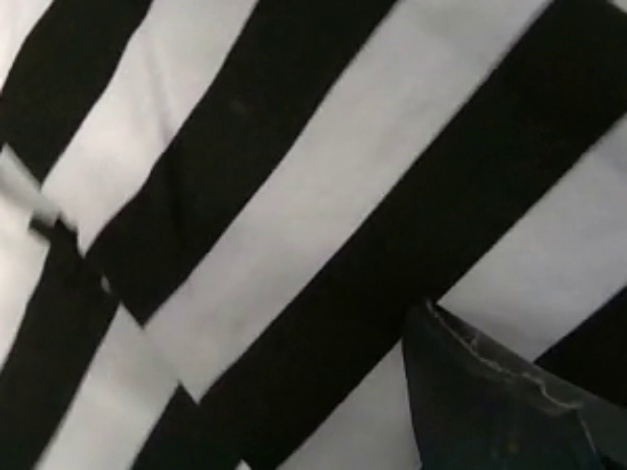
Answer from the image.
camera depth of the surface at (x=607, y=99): 13.4 centimeters.
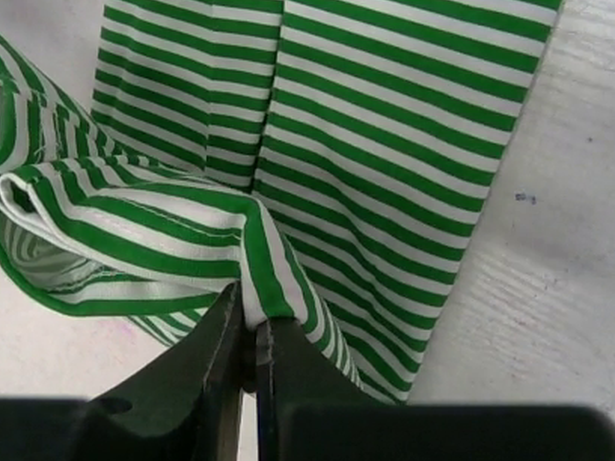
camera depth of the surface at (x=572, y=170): 19.9 centimeters.
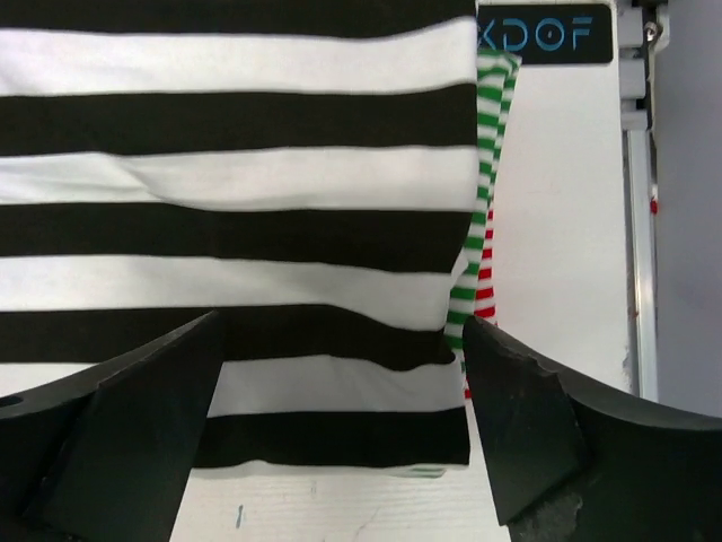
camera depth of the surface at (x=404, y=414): 18.5 centimeters.
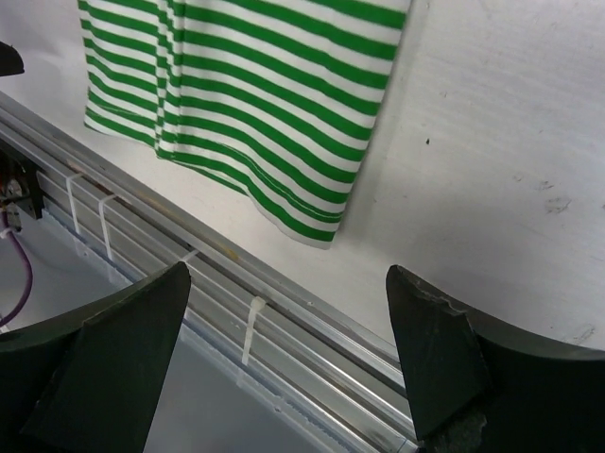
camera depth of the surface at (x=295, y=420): 27.3 centimeters.
